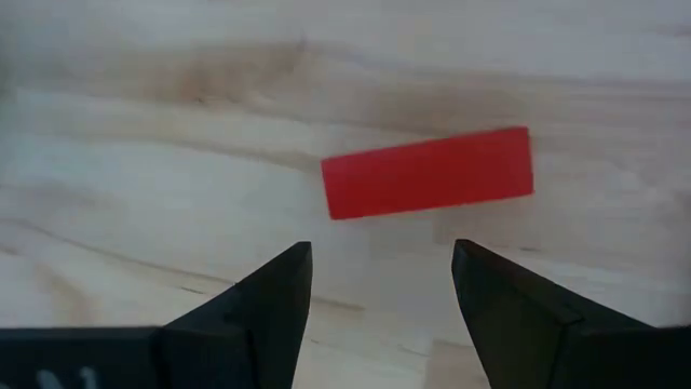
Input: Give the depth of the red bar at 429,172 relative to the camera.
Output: 14.1cm from the camera.
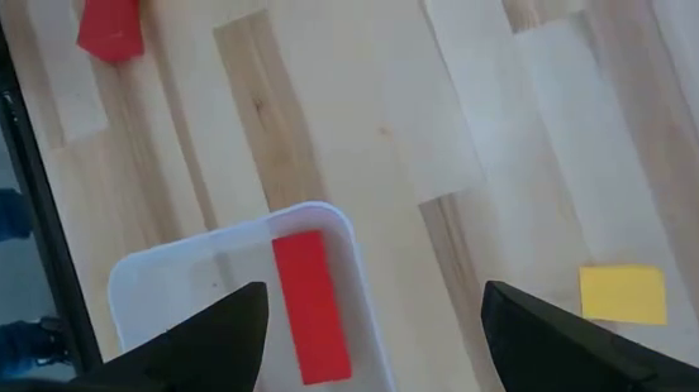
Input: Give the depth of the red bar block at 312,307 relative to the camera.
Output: 25.3cm from the camera.
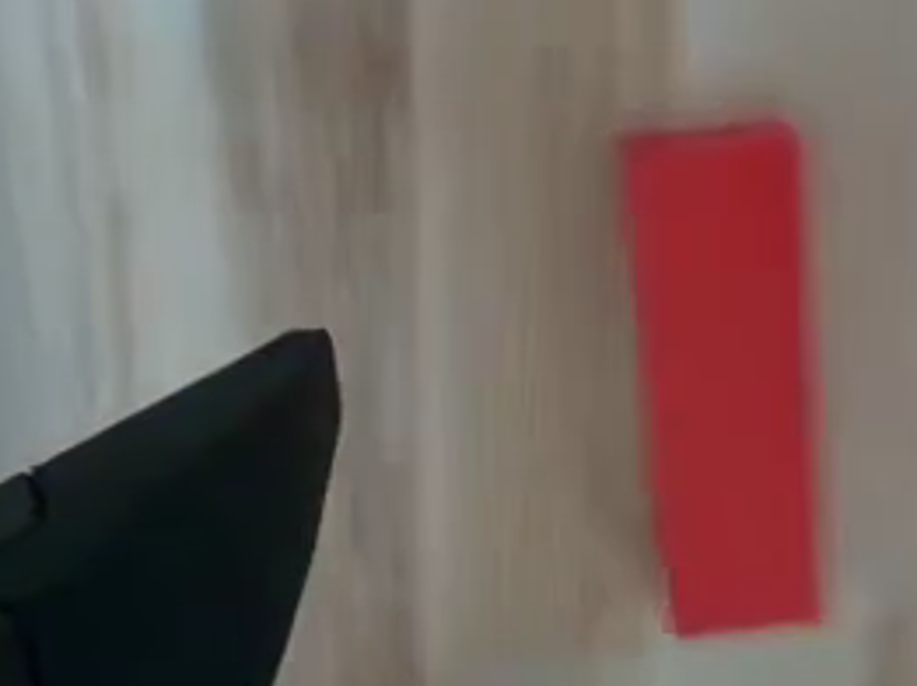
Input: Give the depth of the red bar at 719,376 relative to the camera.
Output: 18.9cm from the camera.
